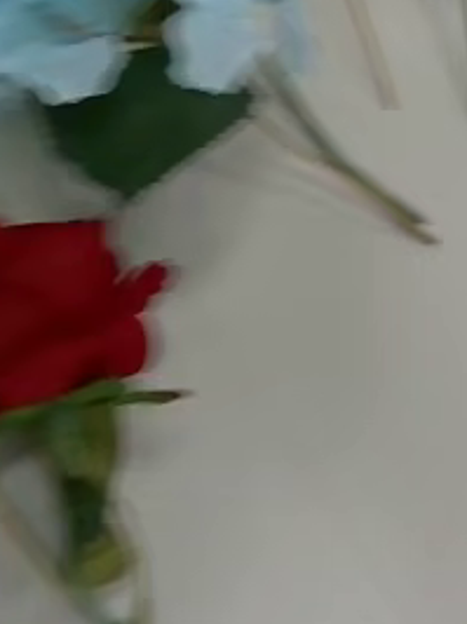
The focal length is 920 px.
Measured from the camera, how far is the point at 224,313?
42.0cm

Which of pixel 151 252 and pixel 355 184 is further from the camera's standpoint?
pixel 355 184

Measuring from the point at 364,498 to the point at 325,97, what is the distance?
22.6cm

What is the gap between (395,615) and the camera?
42.9 cm

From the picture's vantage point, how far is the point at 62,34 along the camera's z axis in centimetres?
34.1

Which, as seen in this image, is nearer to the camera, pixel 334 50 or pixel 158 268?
pixel 158 268

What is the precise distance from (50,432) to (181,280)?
0.381 ft

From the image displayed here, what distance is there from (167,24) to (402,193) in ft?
0.74

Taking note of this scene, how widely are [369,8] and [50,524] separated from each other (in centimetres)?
39.7

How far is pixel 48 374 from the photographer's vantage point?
0.29 meters

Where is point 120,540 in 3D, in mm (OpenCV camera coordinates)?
(-39, 79, 330)

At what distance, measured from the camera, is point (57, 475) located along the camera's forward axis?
0.34m

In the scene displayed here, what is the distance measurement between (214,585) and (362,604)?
0.08 meters

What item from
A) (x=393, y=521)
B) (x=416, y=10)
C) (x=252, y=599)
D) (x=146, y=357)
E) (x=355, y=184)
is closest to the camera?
(x=146, y=357)

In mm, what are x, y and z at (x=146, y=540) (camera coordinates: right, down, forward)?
(-33, 86, 360)

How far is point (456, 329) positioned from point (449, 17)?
0.25 metres

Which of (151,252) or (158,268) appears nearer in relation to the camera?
(158,268)

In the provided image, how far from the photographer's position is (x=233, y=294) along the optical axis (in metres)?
0.43

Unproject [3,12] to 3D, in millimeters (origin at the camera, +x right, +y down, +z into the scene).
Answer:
(-85, -111, 334)

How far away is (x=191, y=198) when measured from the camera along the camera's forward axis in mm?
430

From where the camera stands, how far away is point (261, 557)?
39.1 centimetres

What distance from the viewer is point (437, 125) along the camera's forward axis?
1.924ft

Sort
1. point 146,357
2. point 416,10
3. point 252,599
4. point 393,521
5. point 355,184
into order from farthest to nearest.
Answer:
point 416,10, point 355,184, point 393,521, point 252,599, point 146,357
